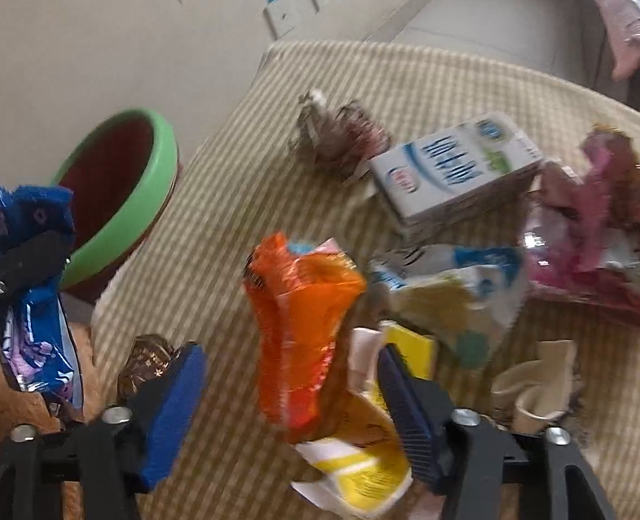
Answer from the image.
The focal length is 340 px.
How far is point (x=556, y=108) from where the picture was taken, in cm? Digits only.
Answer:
23.6
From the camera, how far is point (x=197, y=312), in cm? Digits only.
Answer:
23.3
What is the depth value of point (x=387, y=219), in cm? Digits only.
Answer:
22.9
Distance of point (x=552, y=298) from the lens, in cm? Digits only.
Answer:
15.3
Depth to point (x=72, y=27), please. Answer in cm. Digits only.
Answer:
31.5
